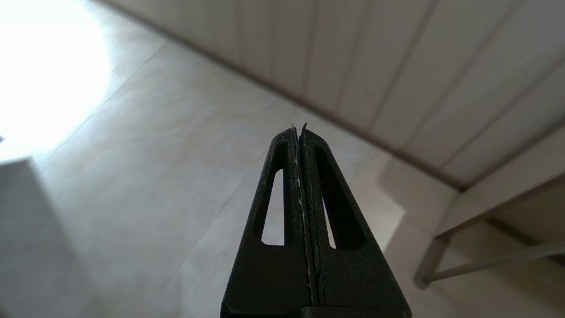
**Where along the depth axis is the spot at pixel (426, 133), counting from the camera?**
92.2 cm

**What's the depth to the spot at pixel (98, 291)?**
93.4 cm

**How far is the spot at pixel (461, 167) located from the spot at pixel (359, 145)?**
28.8 cm

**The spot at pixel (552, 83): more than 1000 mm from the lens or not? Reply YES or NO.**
NO

